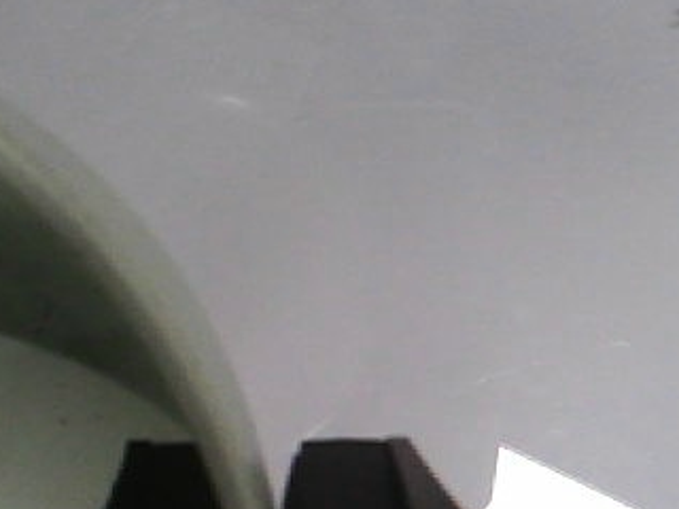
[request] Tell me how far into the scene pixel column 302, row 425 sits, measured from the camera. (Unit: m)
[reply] 0.233
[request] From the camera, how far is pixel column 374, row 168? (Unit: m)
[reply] 0.227
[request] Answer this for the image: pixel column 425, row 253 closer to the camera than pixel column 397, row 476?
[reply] No
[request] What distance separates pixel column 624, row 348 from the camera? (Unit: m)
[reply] 0.227
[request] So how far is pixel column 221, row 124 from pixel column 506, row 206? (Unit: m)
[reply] 0.064
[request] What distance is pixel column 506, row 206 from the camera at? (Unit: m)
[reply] 0.226
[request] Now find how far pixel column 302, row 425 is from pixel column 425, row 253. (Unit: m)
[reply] 0.047
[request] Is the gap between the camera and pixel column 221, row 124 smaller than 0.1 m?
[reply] No
